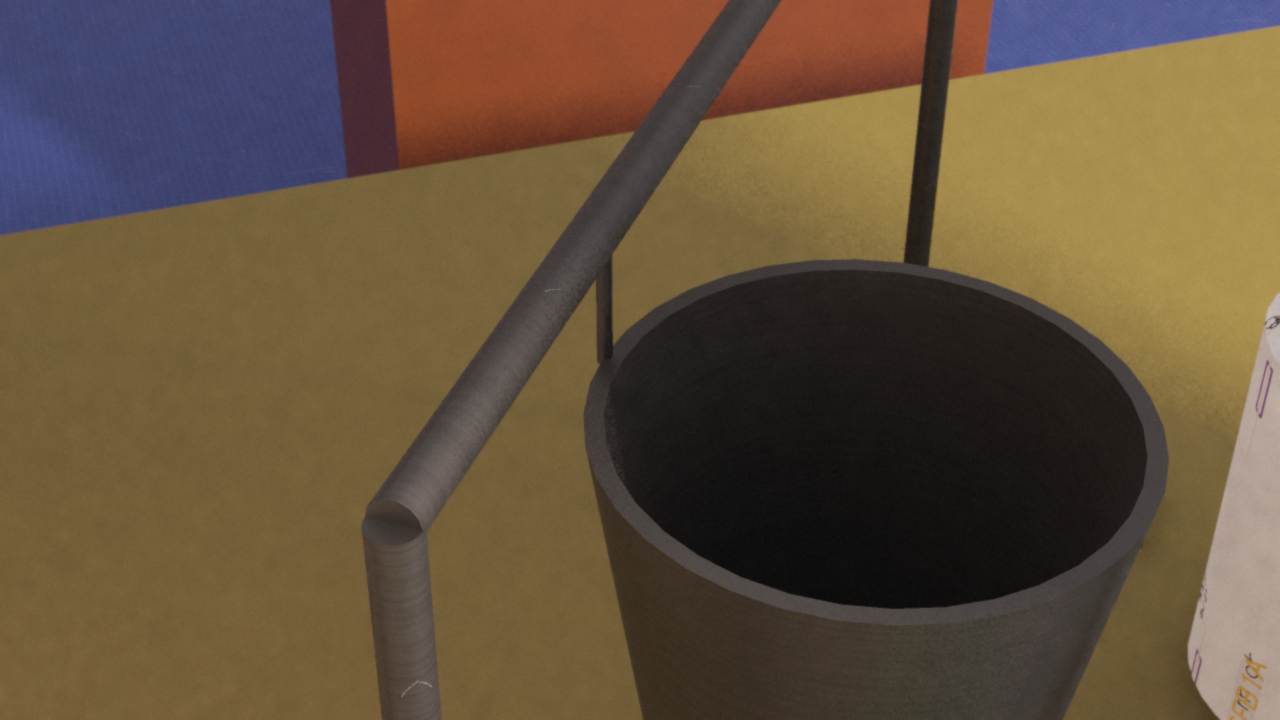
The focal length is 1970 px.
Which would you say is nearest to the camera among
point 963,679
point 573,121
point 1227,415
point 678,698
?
point 963,679

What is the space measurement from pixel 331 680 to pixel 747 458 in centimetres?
25.7

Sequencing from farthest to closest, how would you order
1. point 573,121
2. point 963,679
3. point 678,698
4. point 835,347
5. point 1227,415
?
point 573,121 → point 1227,415 → point 835,347 → point 678,698 → point 963,679

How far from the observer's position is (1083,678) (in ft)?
1.816

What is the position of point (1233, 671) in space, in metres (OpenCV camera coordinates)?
(0.157, 0.083, 0.522)

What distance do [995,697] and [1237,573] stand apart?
0.869 ft

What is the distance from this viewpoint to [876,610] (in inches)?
9.98

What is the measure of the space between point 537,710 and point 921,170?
7.33 inches

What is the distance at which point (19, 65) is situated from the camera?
2128mm

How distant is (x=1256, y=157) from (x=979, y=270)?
146 millimetres

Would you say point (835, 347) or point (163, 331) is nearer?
point (835, 347)

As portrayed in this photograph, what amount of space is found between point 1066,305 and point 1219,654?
0.199 metres

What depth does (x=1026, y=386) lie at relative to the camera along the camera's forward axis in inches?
12.29

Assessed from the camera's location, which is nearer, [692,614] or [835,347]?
[692,614]

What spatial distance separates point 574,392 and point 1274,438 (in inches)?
9.84

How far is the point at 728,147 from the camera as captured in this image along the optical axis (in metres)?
0.787

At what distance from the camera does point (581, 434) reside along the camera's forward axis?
25.20 inches

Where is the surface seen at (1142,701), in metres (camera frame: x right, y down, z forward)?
(0.140, 0.095, 0.547)

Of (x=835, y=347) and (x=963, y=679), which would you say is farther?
(x=835, y=347)

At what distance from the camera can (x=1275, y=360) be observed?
47.7 centimetres

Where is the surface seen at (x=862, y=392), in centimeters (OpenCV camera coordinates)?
(3.7, 0.5, 32.6)

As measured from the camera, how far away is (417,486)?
0.230 metres

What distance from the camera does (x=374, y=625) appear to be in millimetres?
237
